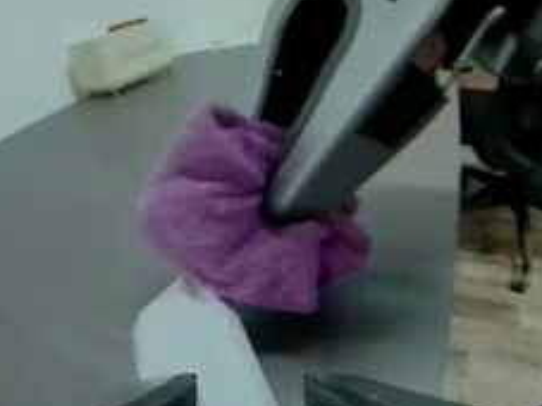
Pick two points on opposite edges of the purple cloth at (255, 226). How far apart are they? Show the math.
Physical size ≈ 8.0 cm
Endpoints: (172, 143), (320, 292)
Size in pixels = √((320 - 172)² + (292 - 143)²) = 210 px
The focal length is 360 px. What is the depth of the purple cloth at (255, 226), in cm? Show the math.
Distance from the camera = focal length · physical size / size in pixels = 360 · 8.0 / 210 = 13.7 cm
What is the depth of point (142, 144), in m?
0.420
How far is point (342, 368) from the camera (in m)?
0.141
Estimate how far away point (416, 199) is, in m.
0.231
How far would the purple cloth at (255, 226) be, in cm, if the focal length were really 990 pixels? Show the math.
Distance from the camera = focal length · physical size / size in pixels = 990 · 8.0 / 210 = 37.7 cm
